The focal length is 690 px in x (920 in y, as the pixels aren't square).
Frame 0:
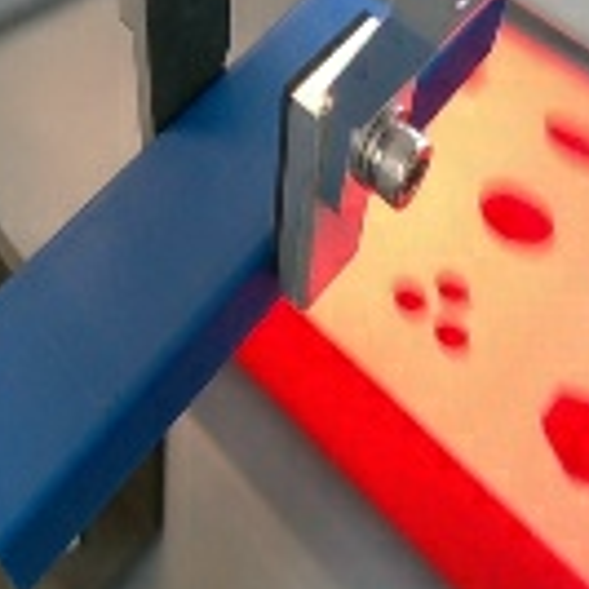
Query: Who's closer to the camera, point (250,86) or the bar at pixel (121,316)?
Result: The bar at pixel (121,316).
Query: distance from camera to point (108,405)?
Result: 4.9 inches.
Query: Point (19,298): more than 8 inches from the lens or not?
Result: Nope.
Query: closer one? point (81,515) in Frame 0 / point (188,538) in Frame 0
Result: Point (81,515) in Frame 0.
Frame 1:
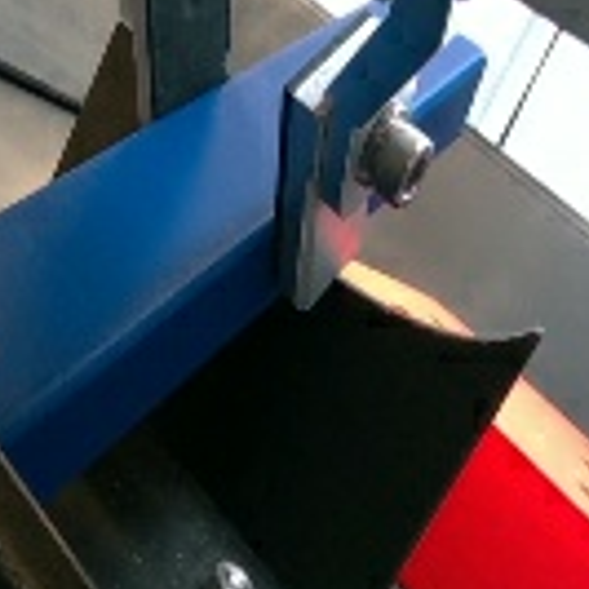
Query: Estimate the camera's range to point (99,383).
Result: 4.0 inches.
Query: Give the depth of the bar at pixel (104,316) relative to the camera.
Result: 4.2 inches.
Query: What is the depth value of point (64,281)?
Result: 4.3 inches.
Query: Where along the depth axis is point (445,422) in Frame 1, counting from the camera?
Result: 5.8 inches.
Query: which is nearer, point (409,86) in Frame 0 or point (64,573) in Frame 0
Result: Point (409,86) in Frame 0.
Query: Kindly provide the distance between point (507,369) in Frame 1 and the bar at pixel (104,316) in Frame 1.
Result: 3.2 inches.
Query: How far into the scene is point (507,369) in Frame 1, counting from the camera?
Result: 5.7 inches.
